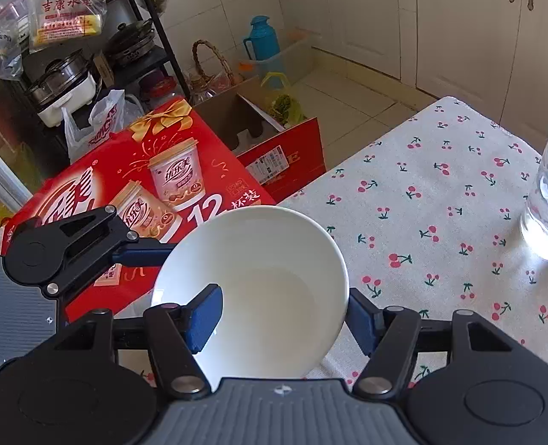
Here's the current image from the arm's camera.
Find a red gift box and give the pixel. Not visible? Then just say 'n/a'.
(144, 191)
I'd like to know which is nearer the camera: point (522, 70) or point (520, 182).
Point (520, 182).
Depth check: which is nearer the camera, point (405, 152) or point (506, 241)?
Point (506, 241).
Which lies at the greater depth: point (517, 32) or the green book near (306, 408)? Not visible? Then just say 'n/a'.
n/a
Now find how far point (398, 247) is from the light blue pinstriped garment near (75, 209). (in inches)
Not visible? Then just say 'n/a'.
n/a
